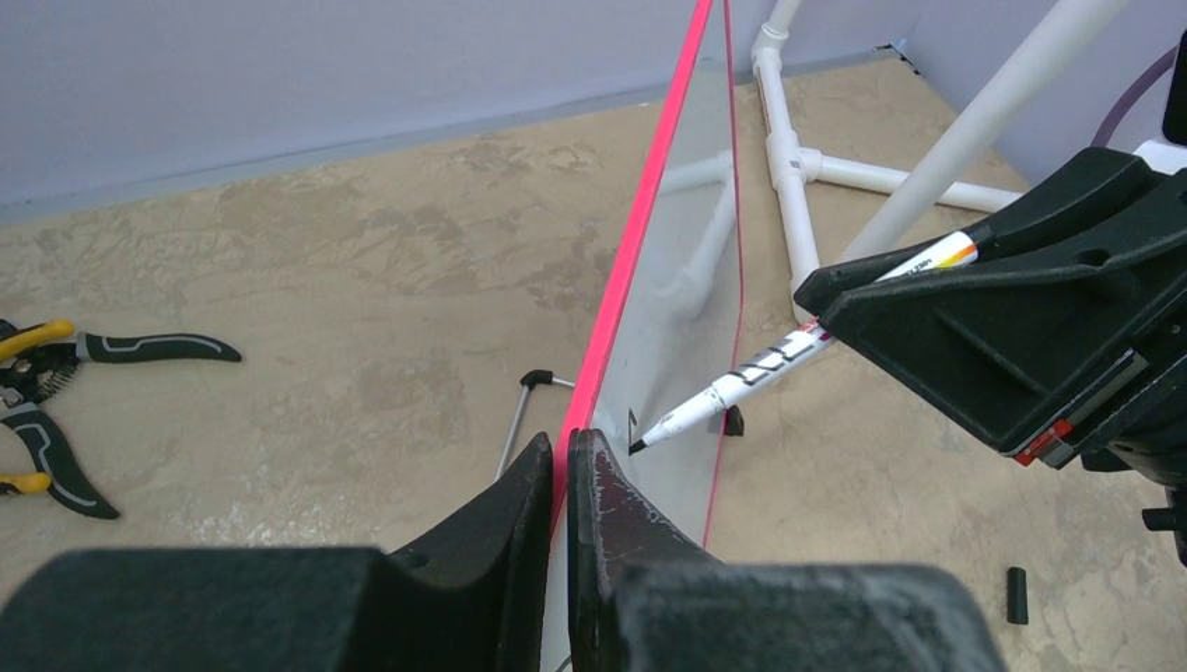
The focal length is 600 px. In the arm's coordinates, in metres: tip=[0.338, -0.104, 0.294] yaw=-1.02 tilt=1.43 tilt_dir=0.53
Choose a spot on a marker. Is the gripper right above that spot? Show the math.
Marker: at (953, 251)
Going straight down, the gripper lands at: (517, 621)
Gap right in the image ≈ 0.116 m
Gap up in the image ≈ 0.063 m
Image right, in the arm's axes = (cos(yaw), sin(yaw)) = (cos(-1.02), sin(-1.02)) = (0.523, -0.852)
Image up, in the arm's axes = (-sin(yaw), cos(yaw)) = (0.852, 0.523)
Move = gap right · image right + gap up · image up = 0.116 · (0.523, -0.852) + 0.063 · (0.852, 0.523) = (0.114, -0.066) m
Goal = tip + move = (0.338, -0.104) + (0.114, -0.066) = (0.452, -0.170) m
Length of the move = √(0.114² + (-0.066)²) = 0.132 m
Lined up (within 0.02 m)? 0.132 ≥ 0.02, so no
